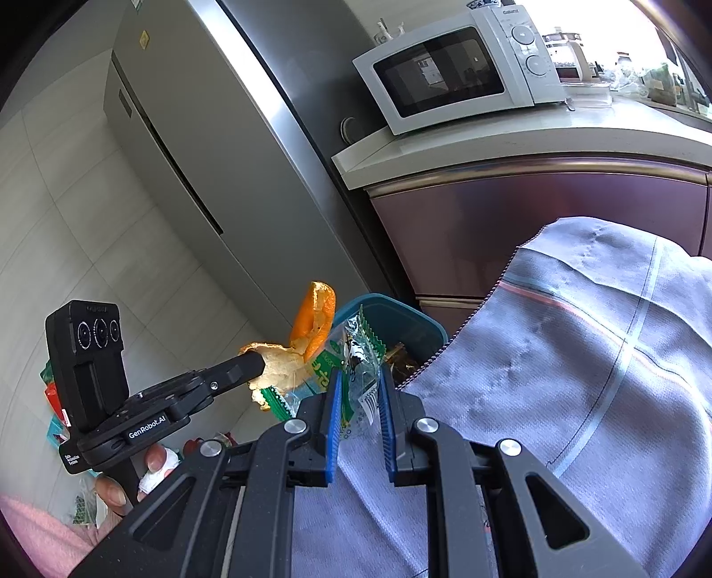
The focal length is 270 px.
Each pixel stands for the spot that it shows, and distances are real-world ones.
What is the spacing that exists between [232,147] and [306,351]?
56.0cm

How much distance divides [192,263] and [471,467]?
1355mm

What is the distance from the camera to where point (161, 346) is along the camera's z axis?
102.0 centimetres

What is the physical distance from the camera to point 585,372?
0.128 m

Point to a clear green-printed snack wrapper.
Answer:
[357, 356]

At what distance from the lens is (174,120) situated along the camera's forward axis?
491mm

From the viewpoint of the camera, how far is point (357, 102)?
58.1cm

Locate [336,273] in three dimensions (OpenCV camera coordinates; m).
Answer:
(-0.054, -0.085, 0.665)

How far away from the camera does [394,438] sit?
0.244 feet

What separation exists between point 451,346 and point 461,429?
73 millimetres

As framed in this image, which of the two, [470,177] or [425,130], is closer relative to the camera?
[470,177]

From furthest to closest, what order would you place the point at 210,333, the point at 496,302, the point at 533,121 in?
the point at 210,333, the point at 533,121, the point at 496,302

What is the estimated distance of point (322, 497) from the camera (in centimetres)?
16.0

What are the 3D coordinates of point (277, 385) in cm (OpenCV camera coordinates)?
(-5.6, 5.4, 18.1)

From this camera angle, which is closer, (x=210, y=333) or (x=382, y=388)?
(x=382, y=388)

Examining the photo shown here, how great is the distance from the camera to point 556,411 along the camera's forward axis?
127 millimetres

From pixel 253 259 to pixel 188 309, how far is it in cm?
57.0

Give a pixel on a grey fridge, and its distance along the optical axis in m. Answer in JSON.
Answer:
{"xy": [186, 154], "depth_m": 0.581}

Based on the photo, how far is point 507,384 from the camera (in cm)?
16.0
